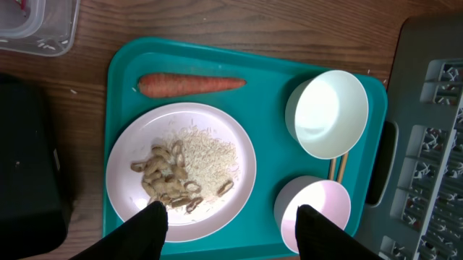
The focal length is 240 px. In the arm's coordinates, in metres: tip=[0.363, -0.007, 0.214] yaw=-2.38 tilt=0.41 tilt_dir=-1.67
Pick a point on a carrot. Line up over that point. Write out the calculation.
Carrot: at (160, 85)
Spot straight below the gripper: (179, 126)
Offset right in the image ≈ -0.020 m
Offset up in the image ≈ 0.050 m
Image right, in the arm's axes = (cos(yaw), sin(yaw)) = (cos(-2.38), sin(-2.38)) = (-0.724, -0.690)
Image up, in the arm's axes = (-sin(yaw), cos(yaw)) = (0.690, -0.724)
Move = offset right × image right + offset up × image up = -0.020 × (-0.724, -0.690) + 0.050 × (0.690, -0.724) = (0.049, -0.022) m
Goal = tip + move = (0.363, -0.007) + (0.049, -0.022) = (0.412, -0.029) m
Distance to move = √(0.049² + (-0.022)²) = 0.054 m
Already lined up (within 0.02 m)? 0.054 ≥ 0.02, so no
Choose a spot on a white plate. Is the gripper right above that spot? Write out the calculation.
White plate: at (179, 115)
Spot straight below the gripper: (179, 126)
Offset right in the image ≈ 0.000 m
Offset up in the image ≈ 0.013 m
Image right, in the arm's axes = (cos(yaw), sin(yaw)) = (cos(-2.38), sin(-2.38)) = (-0.724, -0.690)
Image up, in the arm's axes = (-sin(yaw), cos(yaw)) = (0.690, -0.724)
Move = offset right × image right + offset up × image up = 0.000 × (-0.724, -0.690) + 0.013 × (0.690, -0.724) = (0.009, -0.009) m
Goal = tip + move = (0.363, -0.007) + (0.009, -0.009) = (0.372, -0.016) m
Distance to move = √(0.009² + (-0.009)²) = 0.013 m
Lined up (within 0.02 m)? 0.013 < 0.02, so yes
